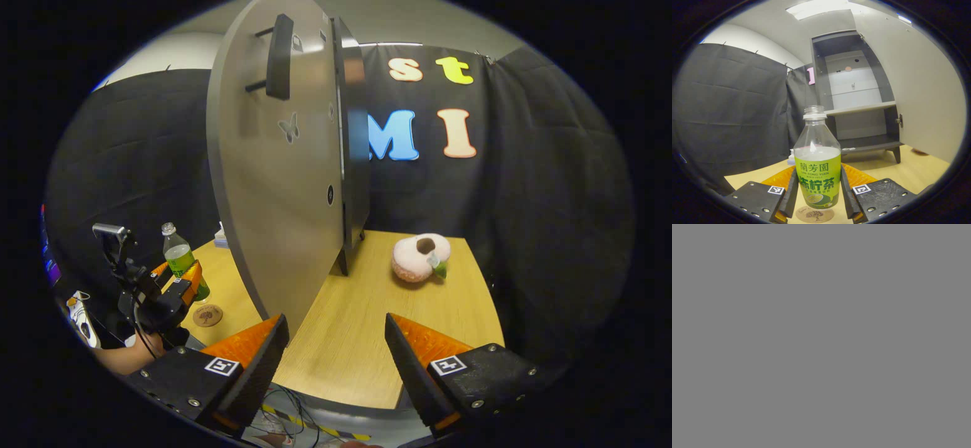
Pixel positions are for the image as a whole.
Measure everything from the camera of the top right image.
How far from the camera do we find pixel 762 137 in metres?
0.867

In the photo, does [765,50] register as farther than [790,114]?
Yes

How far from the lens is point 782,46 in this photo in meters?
1.841

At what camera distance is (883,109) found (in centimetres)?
54.7

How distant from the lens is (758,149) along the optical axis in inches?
30.88

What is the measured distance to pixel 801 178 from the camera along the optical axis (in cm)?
9.8

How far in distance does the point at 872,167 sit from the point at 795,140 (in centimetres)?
91.7

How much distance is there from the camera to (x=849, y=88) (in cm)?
71.6

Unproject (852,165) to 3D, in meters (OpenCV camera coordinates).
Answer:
(0.177, 0.336, 0.460)

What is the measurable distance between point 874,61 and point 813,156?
2.287ft

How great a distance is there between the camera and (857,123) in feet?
2.164

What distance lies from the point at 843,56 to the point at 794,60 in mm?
1971

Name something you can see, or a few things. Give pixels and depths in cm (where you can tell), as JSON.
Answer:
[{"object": "coaster", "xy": [815, 215]}, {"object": "table", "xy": [907, 174]}, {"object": "cabinet", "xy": [854, 93], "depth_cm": 70.4}, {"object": "bottle", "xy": [817, 161], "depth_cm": 9.4}]

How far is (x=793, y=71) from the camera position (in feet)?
4.708

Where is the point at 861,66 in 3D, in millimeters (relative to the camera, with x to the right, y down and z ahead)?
(341, -430, 702)

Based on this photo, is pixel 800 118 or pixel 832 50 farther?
pixel 800 118

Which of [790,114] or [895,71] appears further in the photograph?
[790,114]

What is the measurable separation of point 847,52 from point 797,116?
96.3 cm
